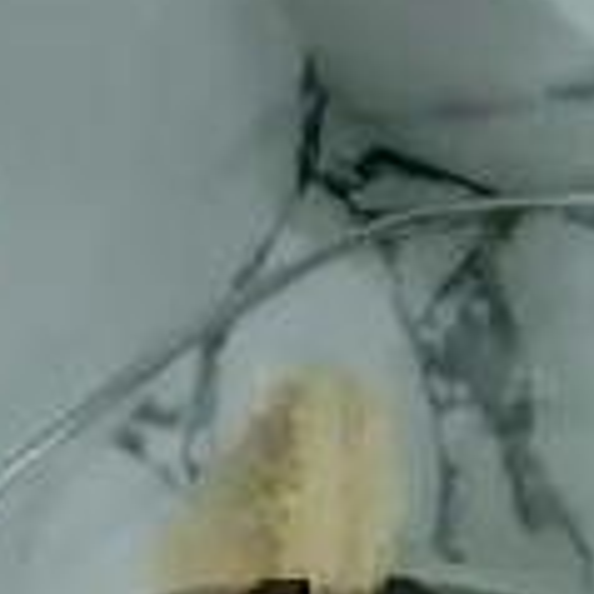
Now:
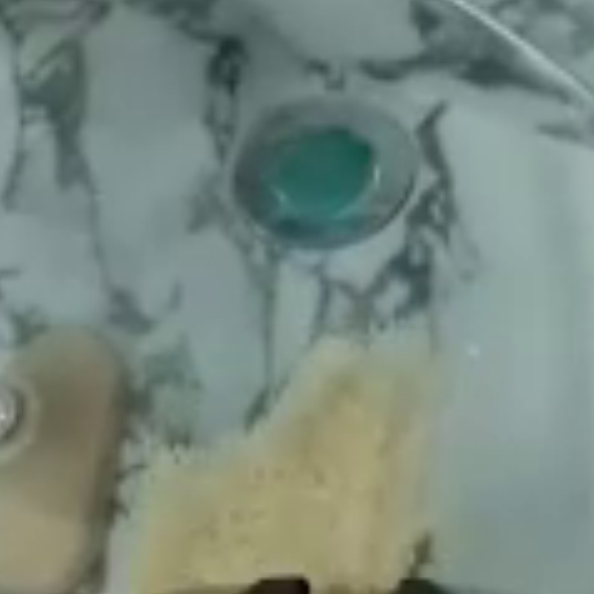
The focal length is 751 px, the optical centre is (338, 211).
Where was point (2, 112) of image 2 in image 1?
[400, 383]
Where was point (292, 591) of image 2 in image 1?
on the gripper
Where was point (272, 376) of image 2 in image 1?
out of view
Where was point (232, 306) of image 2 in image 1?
out of view
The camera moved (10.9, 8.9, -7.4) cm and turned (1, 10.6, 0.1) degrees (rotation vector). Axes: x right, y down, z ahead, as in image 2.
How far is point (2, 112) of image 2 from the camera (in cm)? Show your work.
In image 1: (400, 383)
Lens distortion: too large to triangulate
Estimated depth ≈ 27.7 cm
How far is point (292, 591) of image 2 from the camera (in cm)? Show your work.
In image 1: it moves with the camera, so can't triangulate
Estimated depth ≈ 10.2 cm
